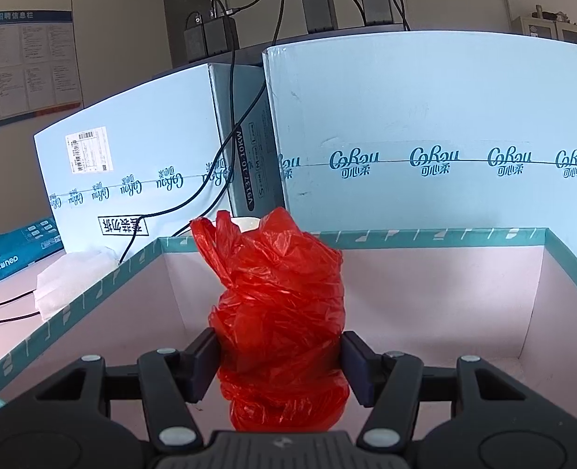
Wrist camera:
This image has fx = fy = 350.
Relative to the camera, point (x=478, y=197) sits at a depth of thirty-two centimetres.
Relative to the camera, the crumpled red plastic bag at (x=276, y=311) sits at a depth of twelve centimetres.
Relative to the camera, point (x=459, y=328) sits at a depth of twenty-two centimetres.
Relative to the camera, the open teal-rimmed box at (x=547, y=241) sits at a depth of eighteen centimetres.
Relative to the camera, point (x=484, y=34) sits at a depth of twenty-six centimetres.
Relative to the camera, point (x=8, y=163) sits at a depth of one hundred forty-one centimetres.
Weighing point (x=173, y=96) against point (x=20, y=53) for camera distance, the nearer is point (x=173, y=96).
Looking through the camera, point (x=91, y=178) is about forty-nine centimetres away.
